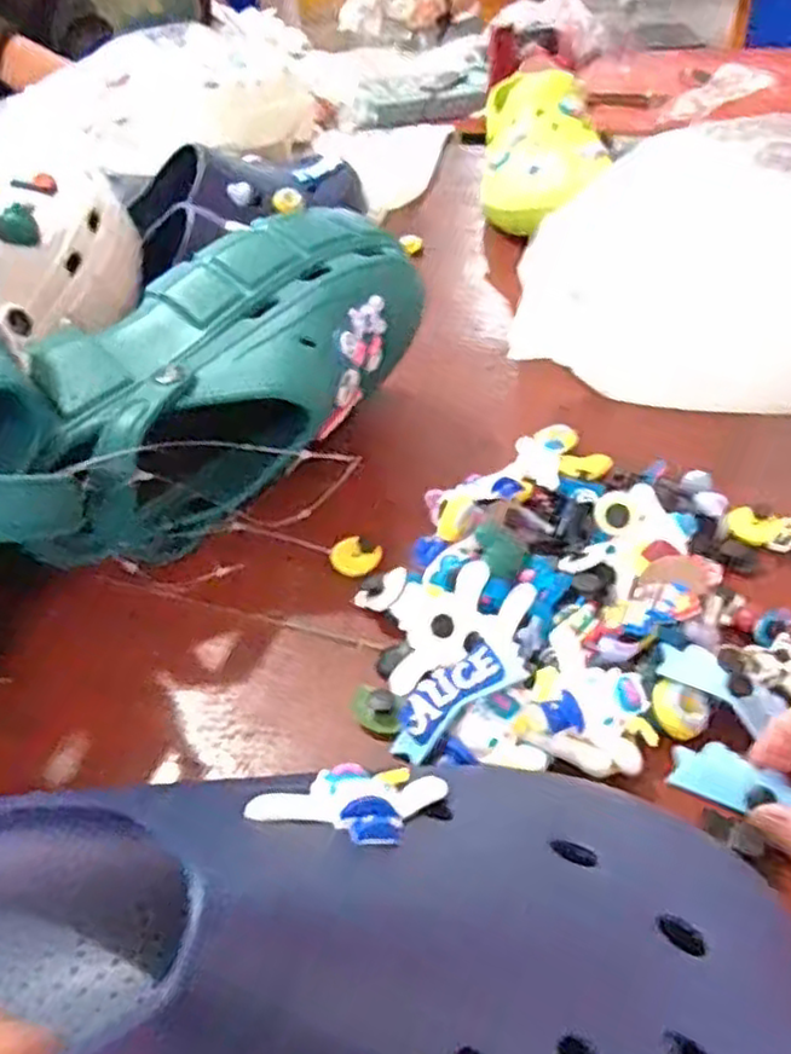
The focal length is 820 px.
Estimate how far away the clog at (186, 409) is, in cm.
43.2
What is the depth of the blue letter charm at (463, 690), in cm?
32.1
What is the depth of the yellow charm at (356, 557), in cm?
41.1
